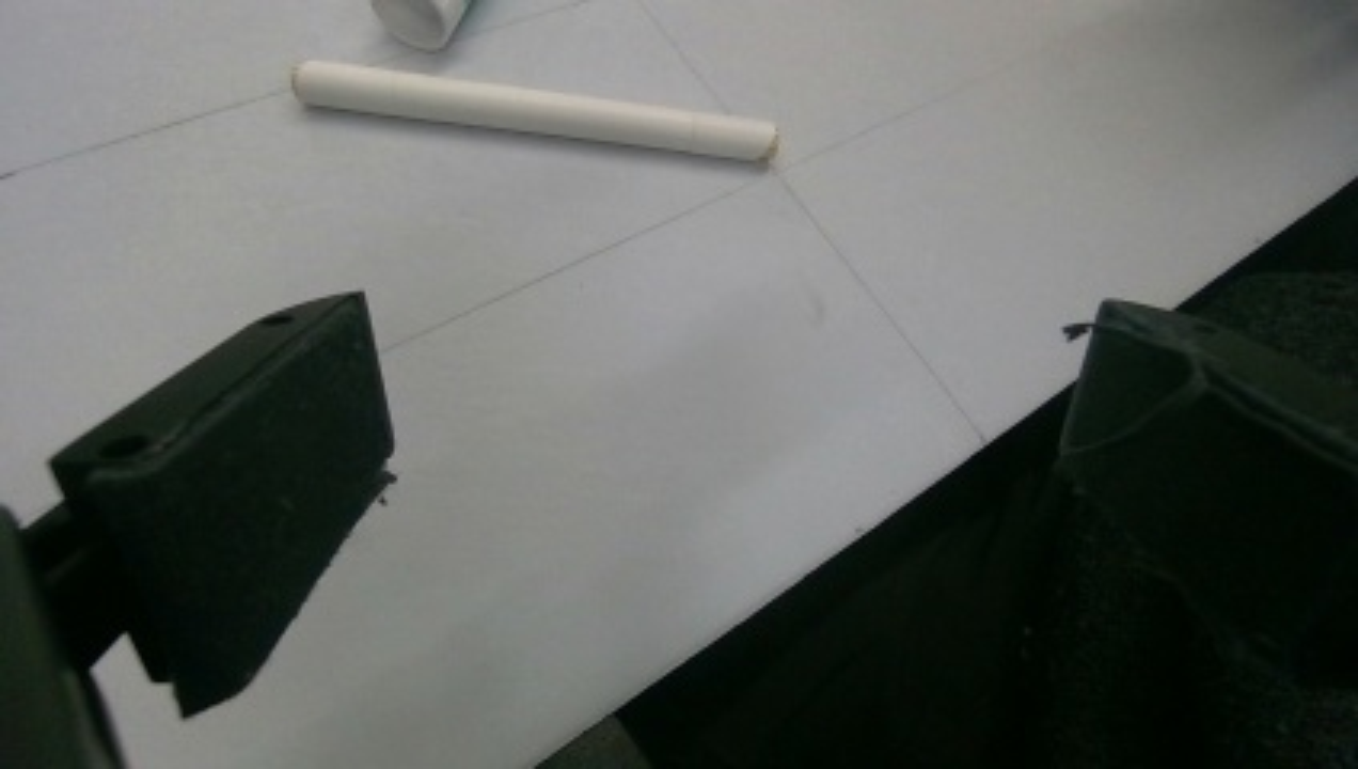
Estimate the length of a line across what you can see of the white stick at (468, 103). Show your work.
Physical span ≈ 14.6 cm
Edges: (292, 80), (778, 144)
Span in the image = √((778 - 292)² + (144 - 80)²) = 490 px
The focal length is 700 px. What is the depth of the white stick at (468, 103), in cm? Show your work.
Distance from the camera = focal length × physical span / span in the image = 700 × 14.6 / 490 = 20.9 cm
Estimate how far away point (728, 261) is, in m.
0.211
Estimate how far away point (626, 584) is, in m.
0.170
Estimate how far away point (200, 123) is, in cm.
19.8
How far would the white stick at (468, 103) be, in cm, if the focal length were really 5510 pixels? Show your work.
Distance from the camera = focal length × physical span / span in the image = 5510 × 14.6 / 490 = 164.2 cm
